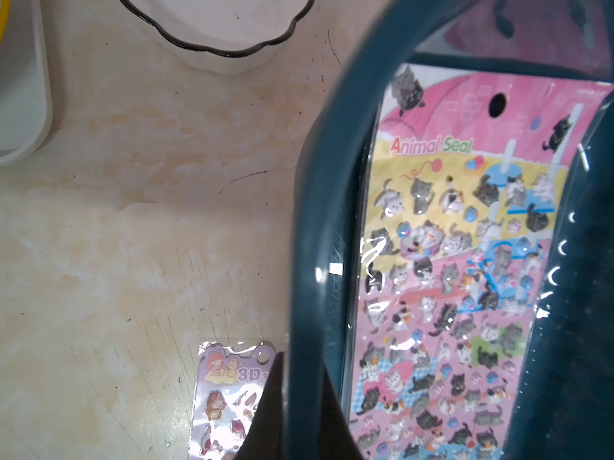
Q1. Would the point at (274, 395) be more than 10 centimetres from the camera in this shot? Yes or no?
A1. No.

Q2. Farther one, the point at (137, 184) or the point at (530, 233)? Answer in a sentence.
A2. Of the two, the point at (137, 184) and the point at (530, 233), the farther is the point at (137, 184).

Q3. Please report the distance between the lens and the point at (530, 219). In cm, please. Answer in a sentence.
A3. From the viewpoint of this photo, the point at (530, 219) is 12.2 centimetres away.

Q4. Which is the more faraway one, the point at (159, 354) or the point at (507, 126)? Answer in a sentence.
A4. Of the point at (159, 354) and the point at (507, 126), the camera is farther from the point at (159, 354).

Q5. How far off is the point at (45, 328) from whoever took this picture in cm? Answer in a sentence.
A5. From the lens, the point at (45, 328) is about 16.0 centimetres away.

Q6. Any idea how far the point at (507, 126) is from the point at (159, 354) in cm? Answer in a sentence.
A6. The distance from the point at (507, 126) to the point at (159, 354) is 23.0 centimetres.

